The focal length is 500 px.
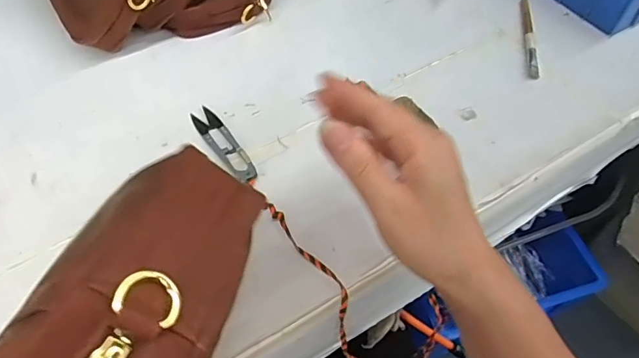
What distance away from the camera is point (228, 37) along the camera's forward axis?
542 mm

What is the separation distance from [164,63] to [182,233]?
1.201 feet

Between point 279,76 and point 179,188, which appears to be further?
point 279,76

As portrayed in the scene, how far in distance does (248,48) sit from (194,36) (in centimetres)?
6.1

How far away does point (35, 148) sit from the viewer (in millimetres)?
449

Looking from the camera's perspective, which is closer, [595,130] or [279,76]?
[595,130]

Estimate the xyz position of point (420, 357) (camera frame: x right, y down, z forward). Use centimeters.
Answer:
(10.8, 19.0, 53.4)

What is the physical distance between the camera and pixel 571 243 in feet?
3.33

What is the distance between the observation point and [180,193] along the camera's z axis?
0.667 ft

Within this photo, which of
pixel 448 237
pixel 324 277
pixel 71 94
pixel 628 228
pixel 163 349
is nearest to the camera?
pixel 163 349

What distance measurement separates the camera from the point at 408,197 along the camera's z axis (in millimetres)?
263

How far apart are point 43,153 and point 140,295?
0.33 metres

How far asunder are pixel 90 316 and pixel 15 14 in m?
0.54

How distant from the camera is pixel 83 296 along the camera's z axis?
172 mm

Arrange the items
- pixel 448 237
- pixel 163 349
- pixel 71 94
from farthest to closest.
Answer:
pixel 71 94
pixel 448 237
pixel 163 349

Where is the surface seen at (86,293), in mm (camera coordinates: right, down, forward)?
(-80, 39, 172)

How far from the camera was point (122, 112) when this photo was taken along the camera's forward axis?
1.553 ft

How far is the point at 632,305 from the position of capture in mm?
1029

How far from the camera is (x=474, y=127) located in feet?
1.50

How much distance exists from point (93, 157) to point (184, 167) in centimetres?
26.1

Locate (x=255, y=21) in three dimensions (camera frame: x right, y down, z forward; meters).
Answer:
(-0.070, -0.173, 0.548)

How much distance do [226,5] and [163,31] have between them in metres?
0.08

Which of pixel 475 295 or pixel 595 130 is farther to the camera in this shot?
pixel 595 130
